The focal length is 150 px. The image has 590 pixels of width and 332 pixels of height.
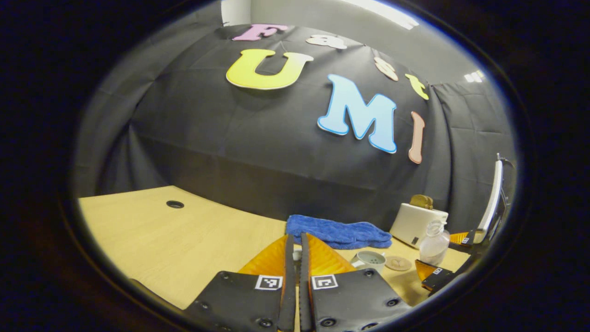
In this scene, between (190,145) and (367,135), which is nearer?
(190,145)

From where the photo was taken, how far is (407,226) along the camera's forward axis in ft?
1.32

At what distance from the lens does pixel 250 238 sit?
0.30 m

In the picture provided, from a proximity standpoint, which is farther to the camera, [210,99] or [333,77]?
[333,77]

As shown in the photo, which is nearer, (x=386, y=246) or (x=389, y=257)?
(x=389, y=257)

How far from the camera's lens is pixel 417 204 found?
1.362 ft

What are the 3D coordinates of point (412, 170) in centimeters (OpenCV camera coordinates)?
(57.4, 2.2, 55.7)

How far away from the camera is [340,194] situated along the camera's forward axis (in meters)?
0.51

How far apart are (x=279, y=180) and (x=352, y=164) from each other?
10.74 inches

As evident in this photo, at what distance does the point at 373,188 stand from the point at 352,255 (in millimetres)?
325

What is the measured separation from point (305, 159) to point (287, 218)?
9.65 inches

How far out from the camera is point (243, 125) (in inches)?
18.85

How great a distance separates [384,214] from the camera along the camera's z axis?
532 mm

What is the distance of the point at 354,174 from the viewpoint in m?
0.52

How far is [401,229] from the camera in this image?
0.43 metres

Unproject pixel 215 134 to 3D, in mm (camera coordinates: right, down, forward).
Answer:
(-286, -131, 466)

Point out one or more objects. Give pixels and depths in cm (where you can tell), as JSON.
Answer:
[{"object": "round coaster", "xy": [398, 263], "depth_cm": 22.4}, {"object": "white toaster", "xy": [417, 221]}, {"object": "blue towel", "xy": [339, 233], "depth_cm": 38.0}, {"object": "teapot lid", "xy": [297, 253]}, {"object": "bottle", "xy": [434, 242]}]

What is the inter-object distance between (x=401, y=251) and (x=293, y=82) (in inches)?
31.59
